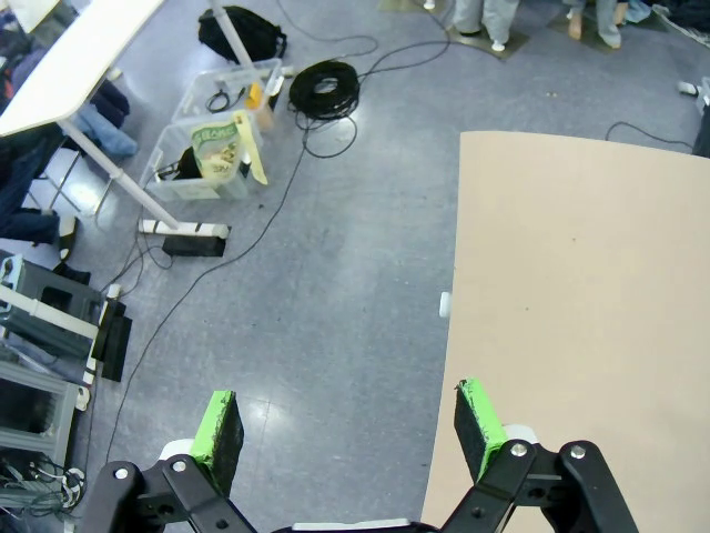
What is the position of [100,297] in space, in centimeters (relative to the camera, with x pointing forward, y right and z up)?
(174.0, -133.5, -4.8)

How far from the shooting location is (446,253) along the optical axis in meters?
1.421

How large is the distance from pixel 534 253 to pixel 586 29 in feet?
6.899

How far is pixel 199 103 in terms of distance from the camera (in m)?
2.068

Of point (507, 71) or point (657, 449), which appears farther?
point (507, 71)

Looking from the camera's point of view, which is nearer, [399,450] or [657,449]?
[657,449]

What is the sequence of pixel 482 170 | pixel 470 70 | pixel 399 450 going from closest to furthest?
pixel 482 170, pixel 399 450, pixel 470 70

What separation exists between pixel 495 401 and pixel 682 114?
74.79 inches

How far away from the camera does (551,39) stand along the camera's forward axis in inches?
64.06

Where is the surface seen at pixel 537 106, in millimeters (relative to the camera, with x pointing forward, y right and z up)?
(1490, 749, 778)

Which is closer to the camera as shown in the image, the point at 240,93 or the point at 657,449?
the point at 657,449

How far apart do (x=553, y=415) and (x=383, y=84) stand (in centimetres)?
176.6

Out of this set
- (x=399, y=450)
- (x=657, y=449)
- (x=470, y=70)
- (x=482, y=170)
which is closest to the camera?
(x=657, y=449)

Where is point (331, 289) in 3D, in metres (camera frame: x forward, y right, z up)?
(1.479, -0.118, -0.006)

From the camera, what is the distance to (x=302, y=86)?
6.062 ft

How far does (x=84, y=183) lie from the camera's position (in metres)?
2.093

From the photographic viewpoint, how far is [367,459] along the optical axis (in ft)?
4.118

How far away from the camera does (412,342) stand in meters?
1.353

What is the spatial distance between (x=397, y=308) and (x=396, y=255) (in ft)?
0.651

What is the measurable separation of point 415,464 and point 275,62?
205.0 centimetres

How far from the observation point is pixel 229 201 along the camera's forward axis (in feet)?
5.677

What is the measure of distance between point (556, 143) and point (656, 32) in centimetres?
224.3

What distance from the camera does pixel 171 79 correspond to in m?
2.263
